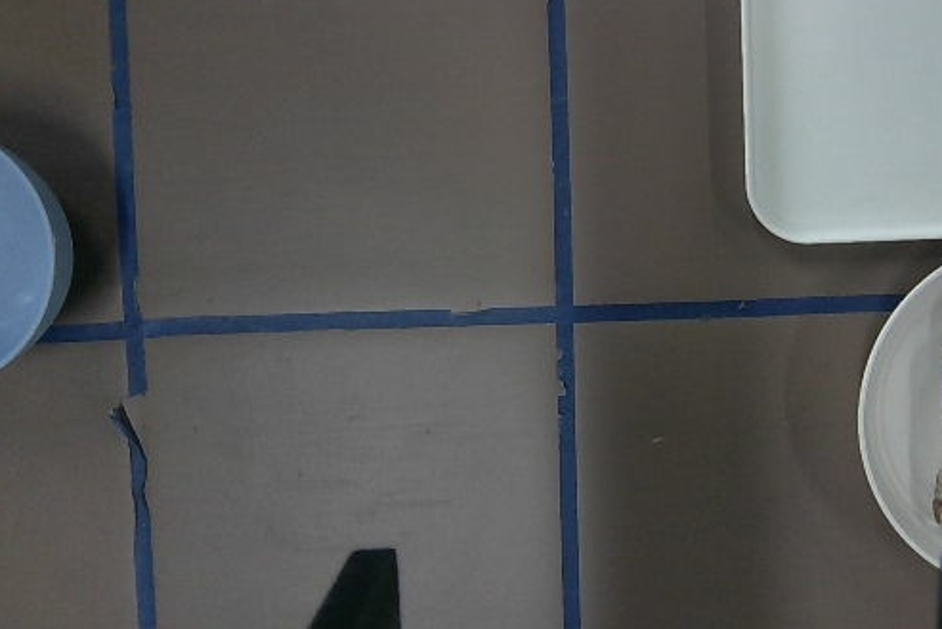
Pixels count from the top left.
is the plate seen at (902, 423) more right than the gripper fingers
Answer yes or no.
yes
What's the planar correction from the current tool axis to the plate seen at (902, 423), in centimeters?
16 centimeters to the right and 8 centimeters down
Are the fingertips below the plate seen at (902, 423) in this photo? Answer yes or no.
yes
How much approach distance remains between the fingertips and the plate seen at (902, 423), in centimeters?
34 centimeters
